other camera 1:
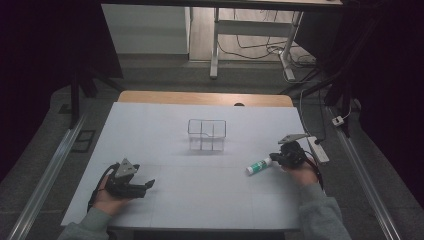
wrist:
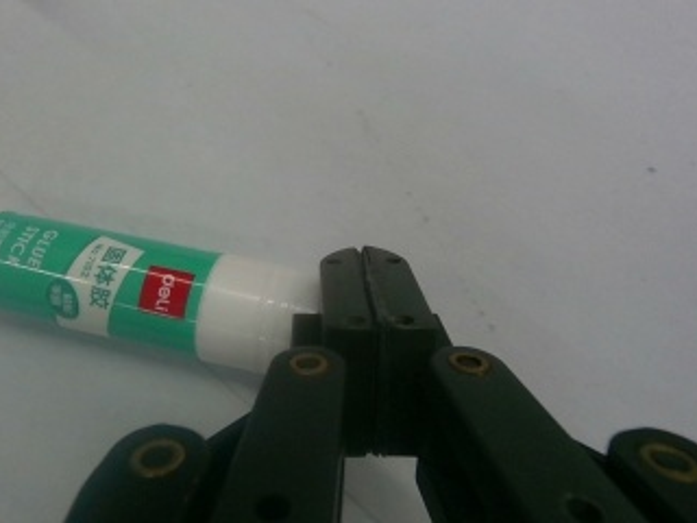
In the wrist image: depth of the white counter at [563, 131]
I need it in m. 0.154 metres.
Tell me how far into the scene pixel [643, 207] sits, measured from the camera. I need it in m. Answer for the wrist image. 0.146 metres.
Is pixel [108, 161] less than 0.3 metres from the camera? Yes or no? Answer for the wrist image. Yes.
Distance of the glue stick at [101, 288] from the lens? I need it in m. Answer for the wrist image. 0.107 metres.
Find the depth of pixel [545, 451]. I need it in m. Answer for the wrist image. 0.055 metres.
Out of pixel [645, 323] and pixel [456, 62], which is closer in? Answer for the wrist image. Pixel [645, 323].
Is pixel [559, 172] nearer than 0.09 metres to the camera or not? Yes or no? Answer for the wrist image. No.
